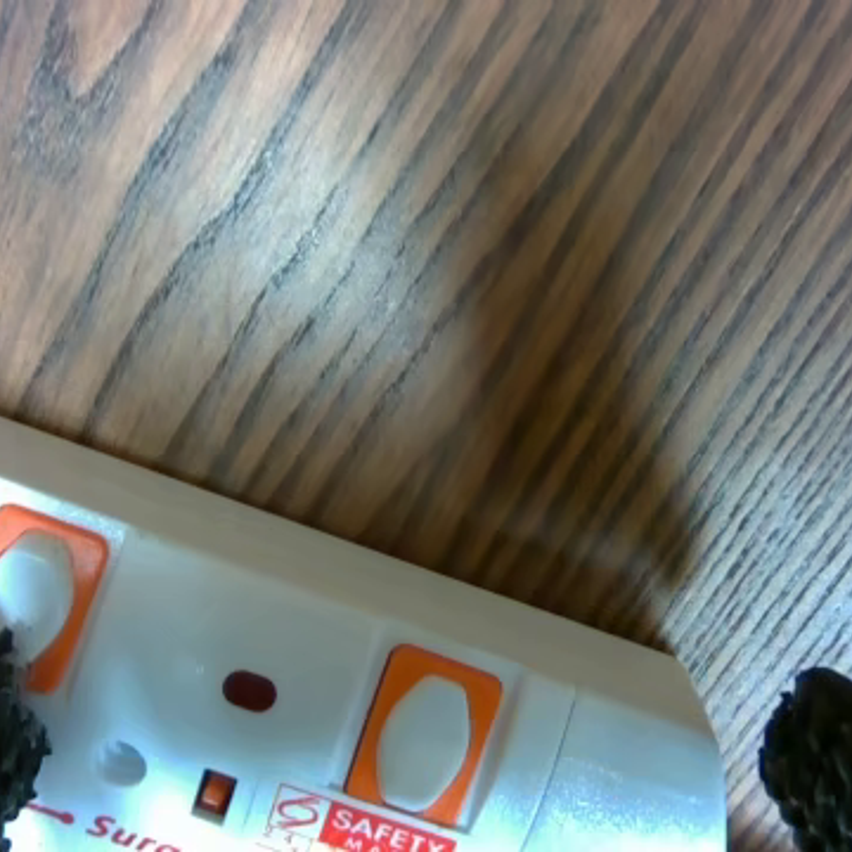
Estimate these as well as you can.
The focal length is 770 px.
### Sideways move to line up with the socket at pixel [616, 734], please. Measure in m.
Right by 0.026 m.

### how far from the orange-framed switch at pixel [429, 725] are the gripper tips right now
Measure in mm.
Roughly 5 mm.

